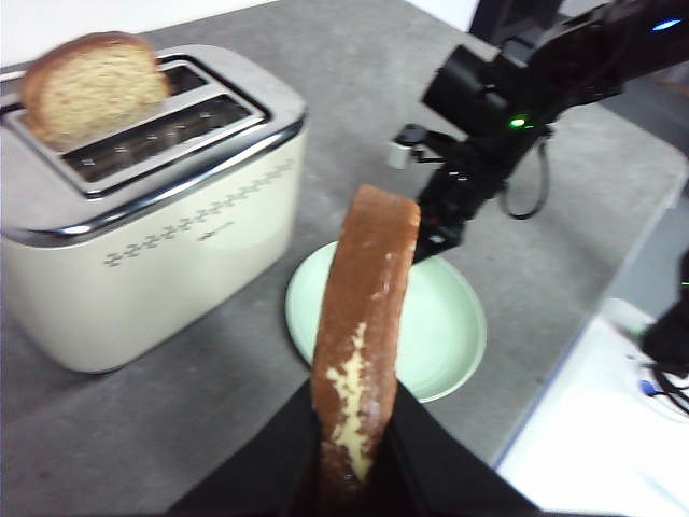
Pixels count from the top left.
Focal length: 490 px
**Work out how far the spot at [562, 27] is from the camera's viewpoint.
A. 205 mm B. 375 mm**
B.

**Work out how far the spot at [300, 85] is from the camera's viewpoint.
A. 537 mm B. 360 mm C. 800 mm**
C.

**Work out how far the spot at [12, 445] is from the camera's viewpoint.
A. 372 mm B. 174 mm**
A.

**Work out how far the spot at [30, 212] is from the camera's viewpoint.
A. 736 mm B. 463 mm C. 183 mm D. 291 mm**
D.

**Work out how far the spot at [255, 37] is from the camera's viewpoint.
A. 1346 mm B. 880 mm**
B.

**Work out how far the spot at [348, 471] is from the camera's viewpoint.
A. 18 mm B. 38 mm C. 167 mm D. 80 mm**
D.

